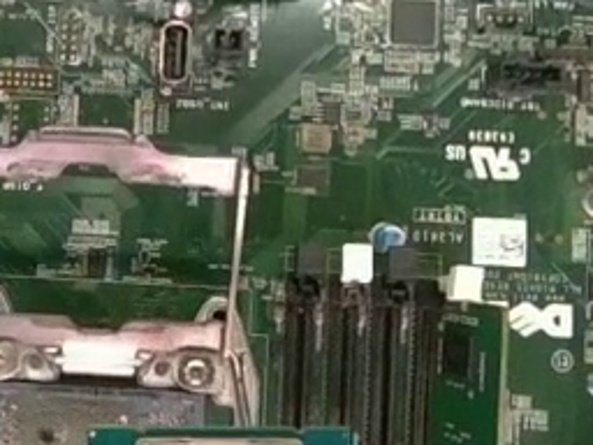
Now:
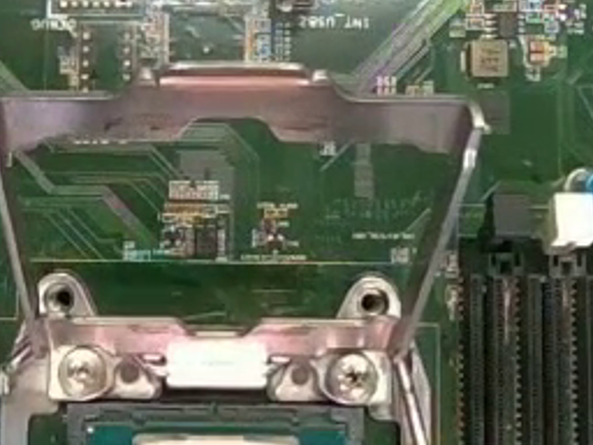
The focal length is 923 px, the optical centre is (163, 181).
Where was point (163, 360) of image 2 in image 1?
[60, 352]
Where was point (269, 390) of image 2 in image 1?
[138, 378]
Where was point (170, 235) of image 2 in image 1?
[71, 259]
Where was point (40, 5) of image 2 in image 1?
out of view
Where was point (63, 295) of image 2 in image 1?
out of view
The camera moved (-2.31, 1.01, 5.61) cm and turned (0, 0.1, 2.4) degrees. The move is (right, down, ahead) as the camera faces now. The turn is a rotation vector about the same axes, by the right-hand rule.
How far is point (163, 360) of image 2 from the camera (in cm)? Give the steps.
Same point in image 1: (60, 352)
Lens distortion: small
With the camera's turn undone = (60, 352) rotated by (0, -0.1, -2.4) degrees = (66, 356)
Parallax in x = 66 − 163 = -97 px
Pixels from centre = 66 − 163 = -97 px
Depth = (focal length × move right − pixels from centre × move ahead) / parallax = (923 × (-2.31) − (-97) × 5.61) / (-97) = (-2132.13 − (-544.17)) / (-97) = -1587.96 / (-97) = 16.4 cm
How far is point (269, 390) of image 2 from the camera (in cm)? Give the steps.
Same point in image 1: (138, 378)
Lens distortion: small
With the camera's turn undone = (138, 378) rotated by (0, -0.1, -2.4) degrees = (145, 379)
Parallax in x = 145 − 269 = -124 px
Pixels from centre = 145 − 163 = -18 px
Depth = (focal length × move right − pixels from centre × move ahead) / parallax = (923 × (-2.31) − (-18) × 5.61) / (-124) = (-2132.13 − (-100.98)) / (-124) = -2031.15 / (-124) = 16.4 cm
